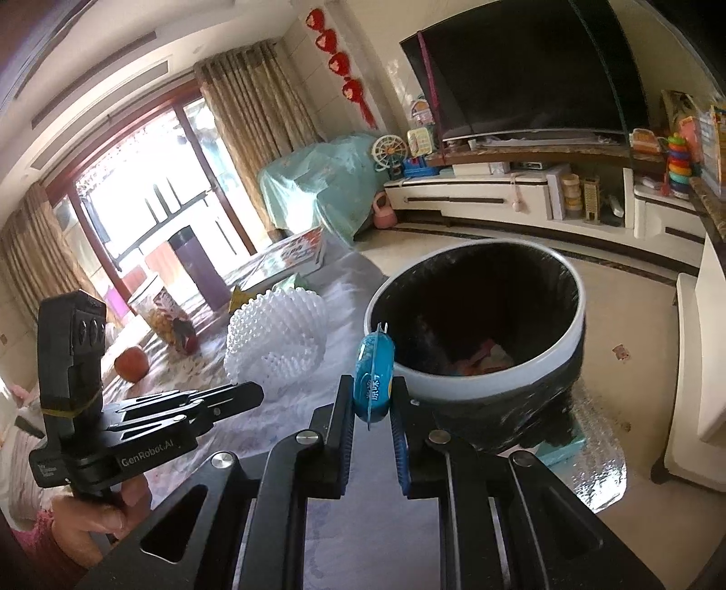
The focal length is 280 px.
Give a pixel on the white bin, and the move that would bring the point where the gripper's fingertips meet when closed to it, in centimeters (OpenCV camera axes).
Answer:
(476, 390), offset (6.2, 0.9, 2.3)

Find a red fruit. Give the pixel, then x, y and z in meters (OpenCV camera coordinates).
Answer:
[131,362], at (-0.495, 0.103, 0.420)

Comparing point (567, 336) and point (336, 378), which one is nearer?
point (567, 336)

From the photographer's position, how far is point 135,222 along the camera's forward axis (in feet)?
7.072

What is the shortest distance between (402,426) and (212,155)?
111.21 inches

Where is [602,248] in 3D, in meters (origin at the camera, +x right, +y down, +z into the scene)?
(0.953, -0.263, 0.823)

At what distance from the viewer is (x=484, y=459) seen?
0.219 ft

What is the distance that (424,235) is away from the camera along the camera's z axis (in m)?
1.519

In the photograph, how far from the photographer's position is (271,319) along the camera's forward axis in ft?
0.532

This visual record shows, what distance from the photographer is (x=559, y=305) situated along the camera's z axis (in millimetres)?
215

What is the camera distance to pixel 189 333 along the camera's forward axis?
1.338 feet

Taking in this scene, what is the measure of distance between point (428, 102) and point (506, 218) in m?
0.770

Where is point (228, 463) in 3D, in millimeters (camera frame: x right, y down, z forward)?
(-38, 41, 61)

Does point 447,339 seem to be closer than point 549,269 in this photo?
No

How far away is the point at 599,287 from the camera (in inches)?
28.01

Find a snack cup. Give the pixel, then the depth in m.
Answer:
(166,319), 0.464 m

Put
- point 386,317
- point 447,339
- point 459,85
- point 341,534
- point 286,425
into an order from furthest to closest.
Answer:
1. point 459,85
2. point 447,339
3. point 386,317
4. point 286,425
5. point 341,534

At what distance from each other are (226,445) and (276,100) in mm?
2636

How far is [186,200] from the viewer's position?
2.465 m

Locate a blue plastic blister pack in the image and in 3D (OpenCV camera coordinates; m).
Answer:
(375, 376), at (0.002, 0.023, 0.100)

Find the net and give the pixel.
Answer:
(277, 345)
